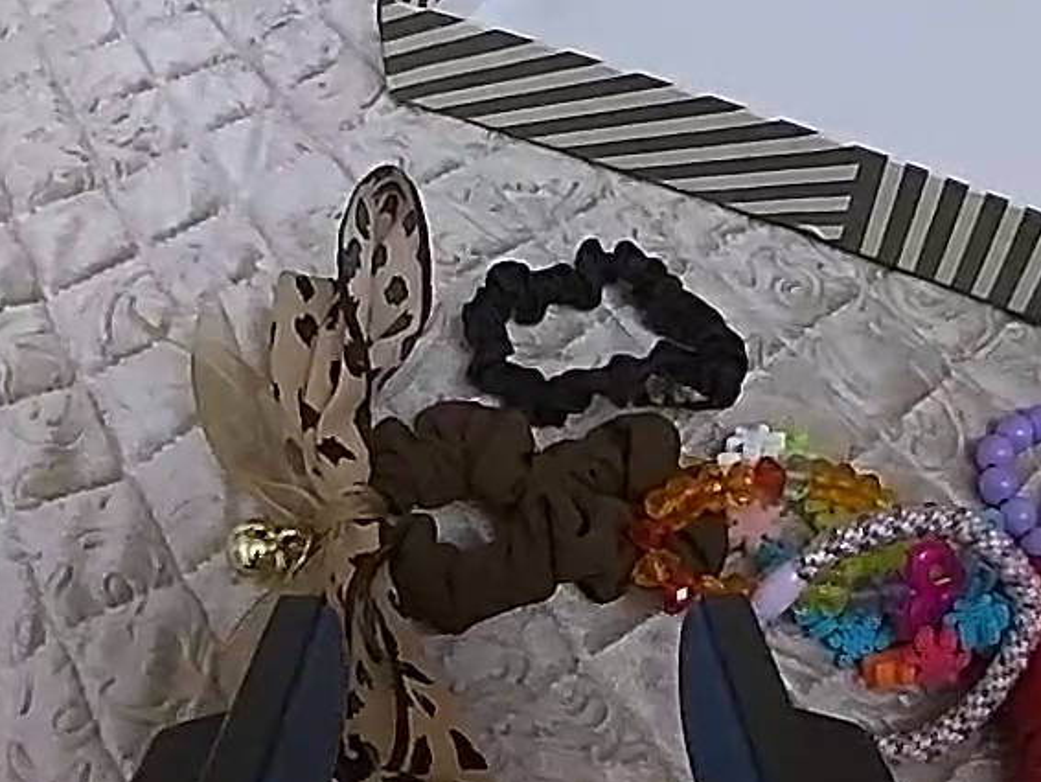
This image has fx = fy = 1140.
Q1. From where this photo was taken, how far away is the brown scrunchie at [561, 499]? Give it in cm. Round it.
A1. That's 23 centimeters.

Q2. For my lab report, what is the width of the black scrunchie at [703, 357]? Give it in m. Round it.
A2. 0.06 meters, roughly.

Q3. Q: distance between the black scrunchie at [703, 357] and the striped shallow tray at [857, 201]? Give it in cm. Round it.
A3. My estimate is 6 centimeters.

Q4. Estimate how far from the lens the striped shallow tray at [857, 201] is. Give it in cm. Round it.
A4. About 29 centimeters.

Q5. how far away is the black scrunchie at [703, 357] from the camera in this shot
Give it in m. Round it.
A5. It's roughly 0.27 meters from the lens.

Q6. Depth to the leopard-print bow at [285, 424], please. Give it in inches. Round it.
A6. I'd say 9 inches.

